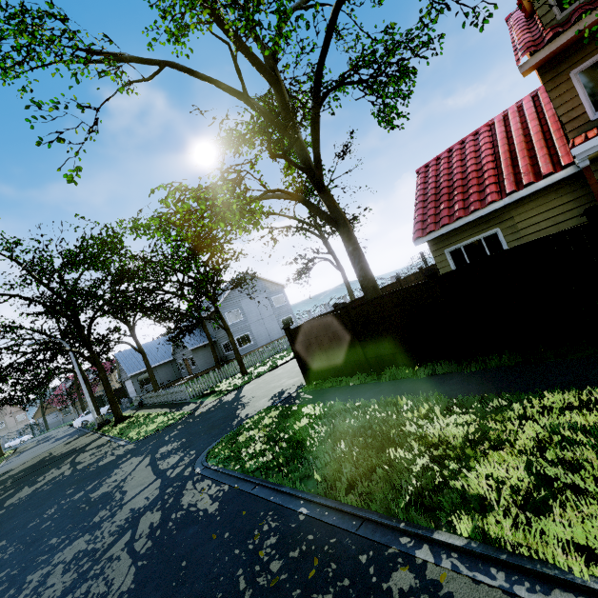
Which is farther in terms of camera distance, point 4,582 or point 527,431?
point 4,582

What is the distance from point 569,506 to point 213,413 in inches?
488

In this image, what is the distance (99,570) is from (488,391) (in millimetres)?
7078

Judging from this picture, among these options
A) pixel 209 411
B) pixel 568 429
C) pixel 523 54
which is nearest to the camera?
pixel 568 429

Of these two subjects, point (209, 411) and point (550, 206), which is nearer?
point (550, 206)

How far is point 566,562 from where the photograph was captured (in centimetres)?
240

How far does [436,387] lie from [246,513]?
4.32m

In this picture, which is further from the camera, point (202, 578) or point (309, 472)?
point (309, 472)

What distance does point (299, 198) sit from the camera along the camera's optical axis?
12.5m

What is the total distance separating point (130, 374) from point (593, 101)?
141ft

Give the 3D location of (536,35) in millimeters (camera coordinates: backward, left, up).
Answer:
(-8630, -6645, 7365)

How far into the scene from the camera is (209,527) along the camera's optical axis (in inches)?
190

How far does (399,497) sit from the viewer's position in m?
3.78

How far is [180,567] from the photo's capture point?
4166 millimetres

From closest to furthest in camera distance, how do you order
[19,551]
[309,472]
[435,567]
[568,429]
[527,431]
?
1. [435,567]
2. [568,429]
3. [527,431]
4. [309,472]
5. [19,551]

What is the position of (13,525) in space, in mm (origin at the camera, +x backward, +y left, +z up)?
(-9041, 8569, -6796)

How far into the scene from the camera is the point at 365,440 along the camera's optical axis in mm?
5464

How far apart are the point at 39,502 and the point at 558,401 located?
49.3 ft

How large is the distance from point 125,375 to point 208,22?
40559 mm

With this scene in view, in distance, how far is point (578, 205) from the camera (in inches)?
364

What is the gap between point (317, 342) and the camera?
10.2m

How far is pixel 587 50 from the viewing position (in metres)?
7.79

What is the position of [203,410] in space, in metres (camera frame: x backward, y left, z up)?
(-14.71, 4.65, -5.44)
